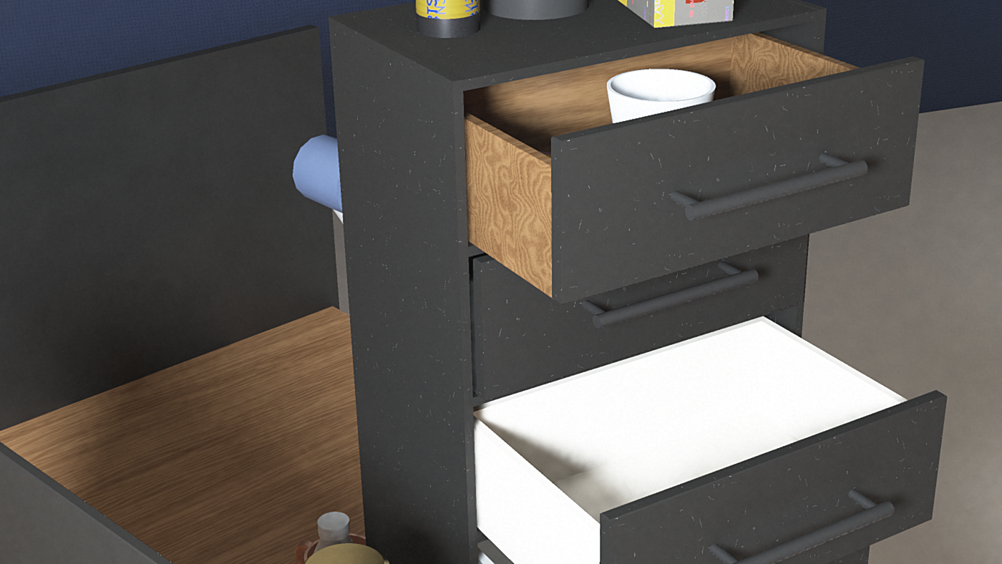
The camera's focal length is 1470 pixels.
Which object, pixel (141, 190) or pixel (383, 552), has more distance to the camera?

Pixel (141, 190)

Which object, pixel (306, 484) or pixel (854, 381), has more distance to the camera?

Pixel (306, 484)

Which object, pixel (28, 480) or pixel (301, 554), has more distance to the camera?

Pixel (301, 554)

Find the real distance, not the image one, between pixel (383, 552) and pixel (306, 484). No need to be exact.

0.4 meters

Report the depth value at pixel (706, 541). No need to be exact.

1.1 meters

